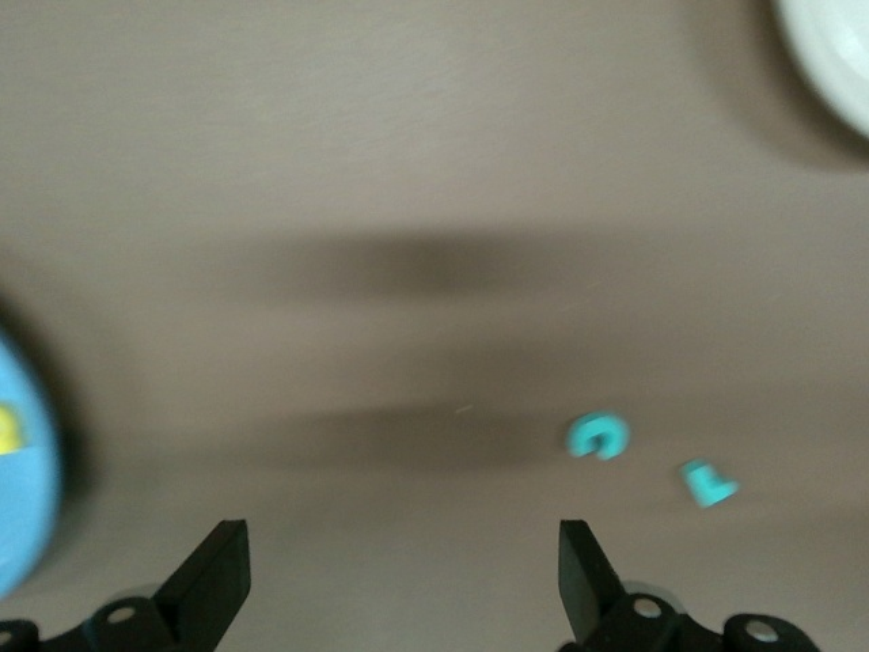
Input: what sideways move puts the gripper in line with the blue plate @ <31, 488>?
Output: 0.175 m left
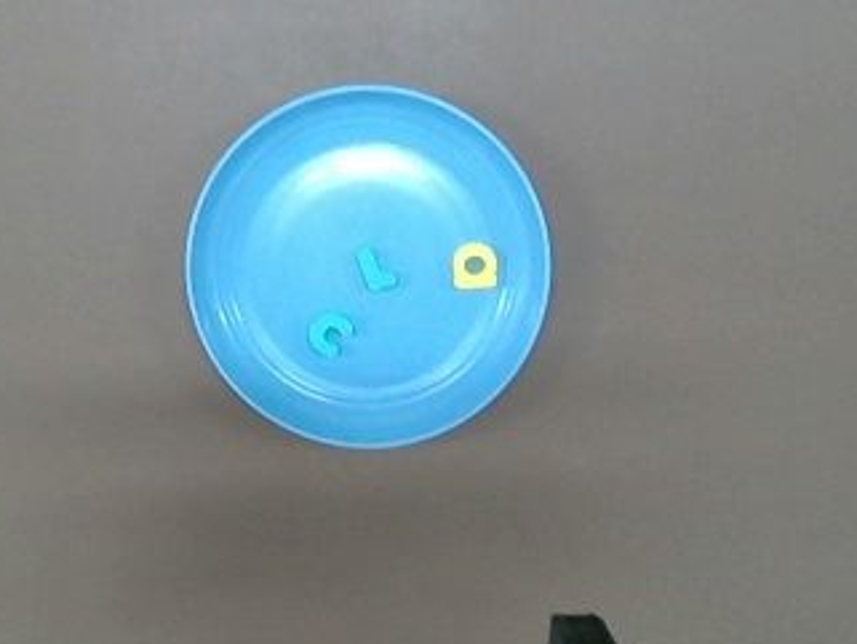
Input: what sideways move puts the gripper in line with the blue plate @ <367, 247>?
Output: 0.040 m right
